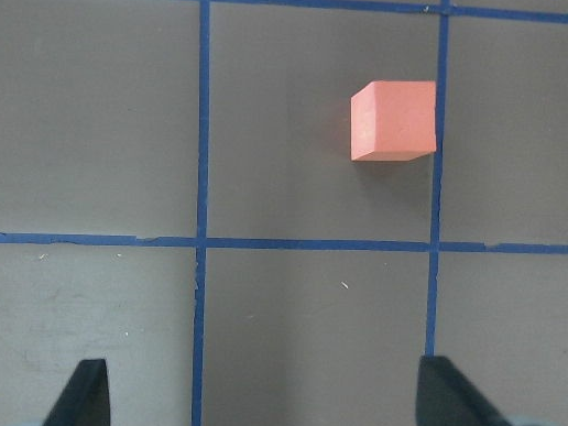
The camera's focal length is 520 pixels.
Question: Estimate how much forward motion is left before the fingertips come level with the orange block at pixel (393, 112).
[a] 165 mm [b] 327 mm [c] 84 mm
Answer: b

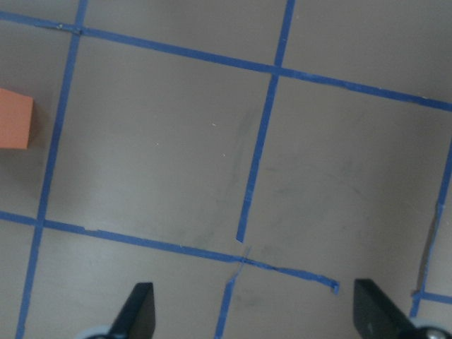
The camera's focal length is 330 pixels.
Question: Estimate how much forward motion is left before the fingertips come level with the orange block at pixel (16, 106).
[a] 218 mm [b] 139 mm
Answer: a

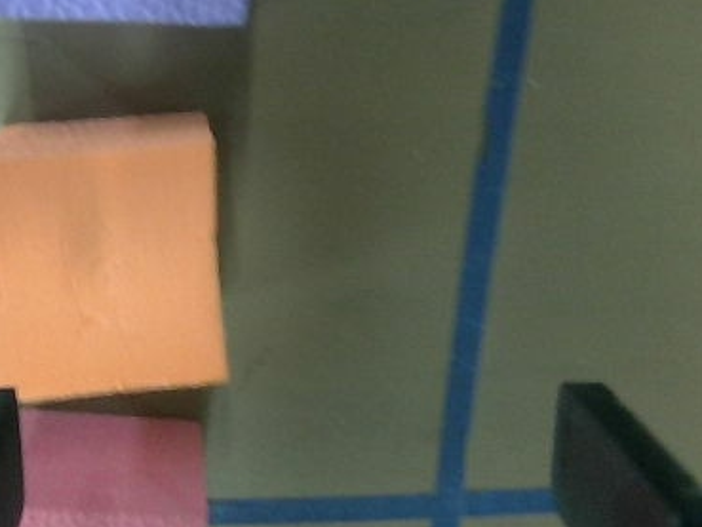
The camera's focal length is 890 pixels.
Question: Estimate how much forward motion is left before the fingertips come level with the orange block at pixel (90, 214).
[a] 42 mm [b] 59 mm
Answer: b

